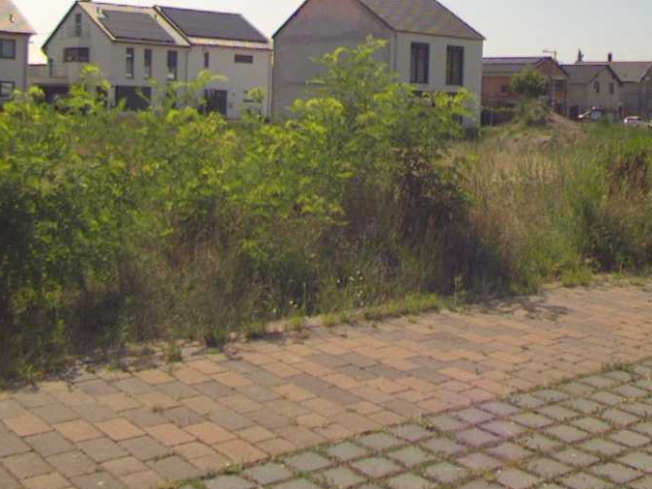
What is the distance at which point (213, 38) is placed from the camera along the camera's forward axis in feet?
251

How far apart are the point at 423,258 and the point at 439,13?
55537mm

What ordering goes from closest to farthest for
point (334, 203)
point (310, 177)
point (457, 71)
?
point (310, 177) < point (334, 203) < point (457, 71)

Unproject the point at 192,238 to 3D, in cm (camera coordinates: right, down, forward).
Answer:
(-107, -5, 775)

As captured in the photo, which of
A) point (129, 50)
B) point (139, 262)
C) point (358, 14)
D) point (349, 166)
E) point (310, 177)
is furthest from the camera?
point (129, 50)

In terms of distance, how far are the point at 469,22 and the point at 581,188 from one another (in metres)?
54.1

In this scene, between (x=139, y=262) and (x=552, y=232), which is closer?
(x=139, y=262)

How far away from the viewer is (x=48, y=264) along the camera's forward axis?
6.09 m

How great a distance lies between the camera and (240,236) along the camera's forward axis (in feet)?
24.9

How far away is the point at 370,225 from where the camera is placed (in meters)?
7.51

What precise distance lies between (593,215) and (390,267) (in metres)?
2.60

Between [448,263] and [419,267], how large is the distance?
31 centimetres

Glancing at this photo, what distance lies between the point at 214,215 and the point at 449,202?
6.19 ft

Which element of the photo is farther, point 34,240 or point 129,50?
point 129,50

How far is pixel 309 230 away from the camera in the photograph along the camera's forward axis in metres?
7.20

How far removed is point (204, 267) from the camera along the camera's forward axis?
6.79m

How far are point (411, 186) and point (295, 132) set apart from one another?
157cm

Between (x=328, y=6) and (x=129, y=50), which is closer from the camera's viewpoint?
(x=328, y=6)

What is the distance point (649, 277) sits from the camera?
7954mm

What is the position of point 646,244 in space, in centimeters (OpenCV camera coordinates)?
(294, -1, 883)

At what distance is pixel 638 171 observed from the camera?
10.00m

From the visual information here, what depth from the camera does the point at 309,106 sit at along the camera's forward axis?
27.4 ft

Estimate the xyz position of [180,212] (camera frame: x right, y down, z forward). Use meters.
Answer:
(-1.19, -0.26, 7.81)
